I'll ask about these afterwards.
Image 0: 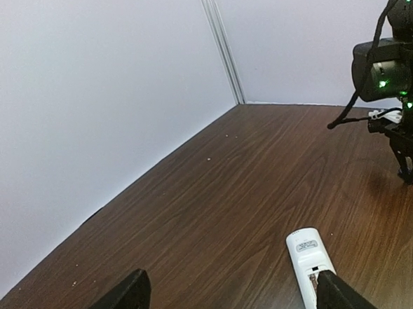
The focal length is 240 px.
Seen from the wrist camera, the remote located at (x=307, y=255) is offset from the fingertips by 90 mm right.
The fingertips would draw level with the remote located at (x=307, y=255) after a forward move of 127 mm.
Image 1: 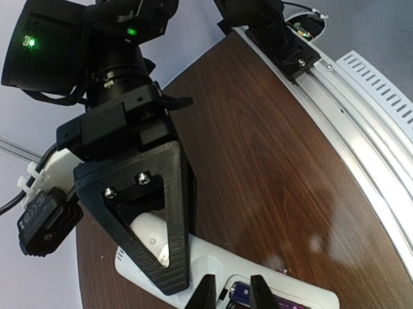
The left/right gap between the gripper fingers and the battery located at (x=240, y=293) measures 4 mm right.
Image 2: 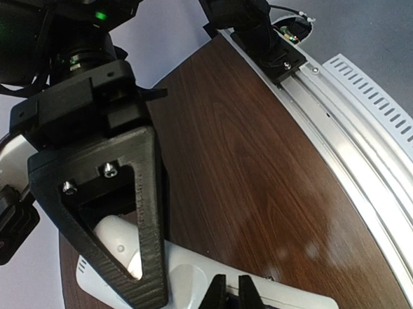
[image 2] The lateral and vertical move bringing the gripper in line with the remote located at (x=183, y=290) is 21 mm left and 2 mm down.
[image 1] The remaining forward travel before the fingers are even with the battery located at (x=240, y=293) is 10 mm.
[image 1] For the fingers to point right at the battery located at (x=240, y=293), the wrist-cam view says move down.
